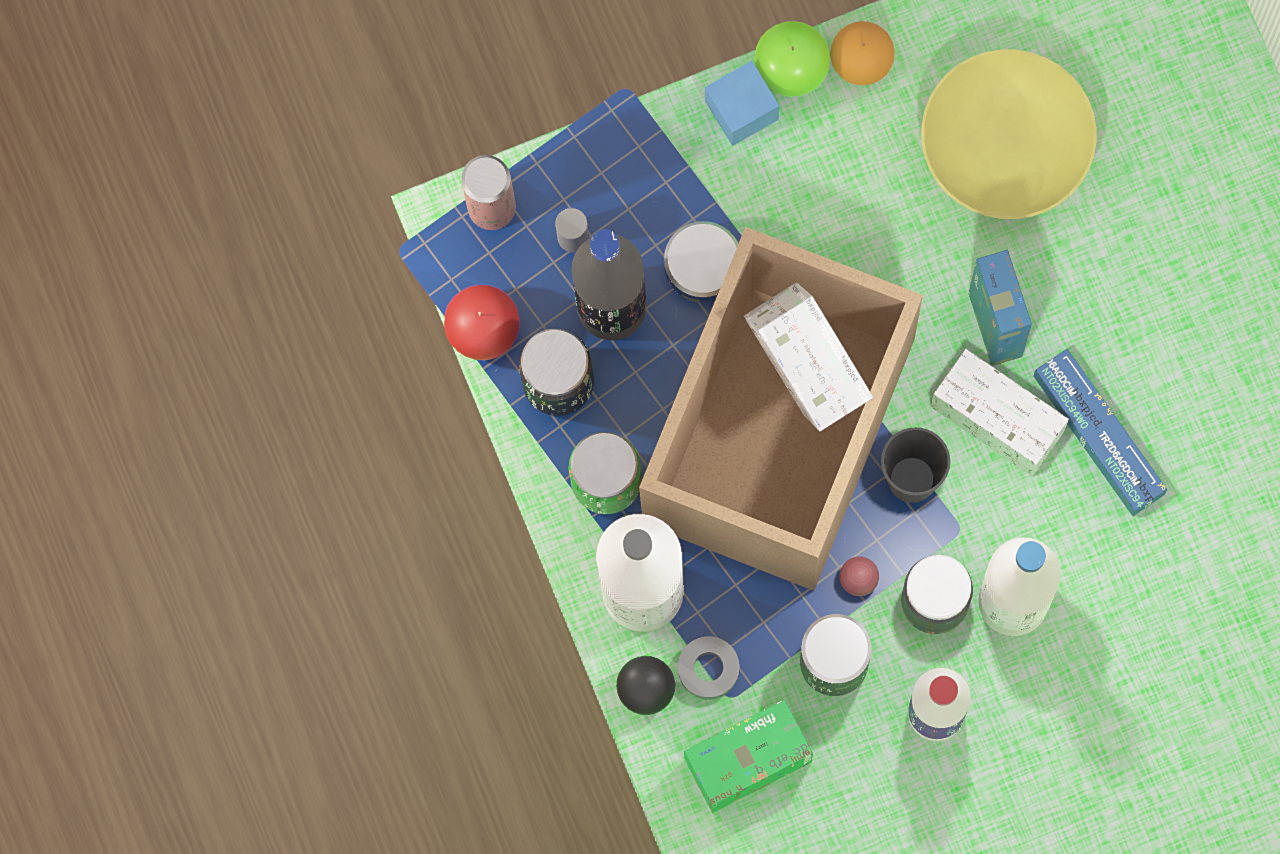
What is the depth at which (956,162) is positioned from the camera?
5.155 m

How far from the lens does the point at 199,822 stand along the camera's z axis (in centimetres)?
593.7

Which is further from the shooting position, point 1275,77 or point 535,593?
point 535,593

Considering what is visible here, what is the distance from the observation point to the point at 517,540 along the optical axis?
236.19 inches

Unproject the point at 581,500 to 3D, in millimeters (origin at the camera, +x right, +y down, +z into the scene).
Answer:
(-63, 79, 5065)

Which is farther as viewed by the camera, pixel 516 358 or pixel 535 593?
pixel 535 593

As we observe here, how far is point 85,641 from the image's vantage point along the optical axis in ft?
19.634

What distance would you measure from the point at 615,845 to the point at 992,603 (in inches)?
43.97

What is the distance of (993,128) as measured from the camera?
16.954ft

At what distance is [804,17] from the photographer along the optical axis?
612.5 cm

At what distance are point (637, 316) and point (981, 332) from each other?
0.379m

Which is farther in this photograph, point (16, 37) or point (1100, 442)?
point (16, 37)

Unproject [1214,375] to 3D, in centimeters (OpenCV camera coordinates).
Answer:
(62.7, -5.6, 511.4)

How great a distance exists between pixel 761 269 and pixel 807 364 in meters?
0.193

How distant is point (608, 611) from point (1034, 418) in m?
0.504

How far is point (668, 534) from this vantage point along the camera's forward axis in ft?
15.882

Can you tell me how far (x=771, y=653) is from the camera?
506.3 cm
